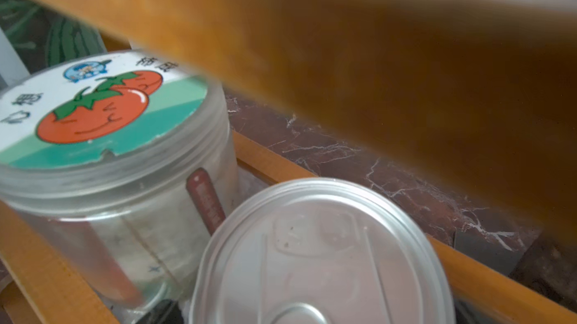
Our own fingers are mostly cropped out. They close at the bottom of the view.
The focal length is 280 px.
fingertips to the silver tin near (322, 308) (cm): 1.9
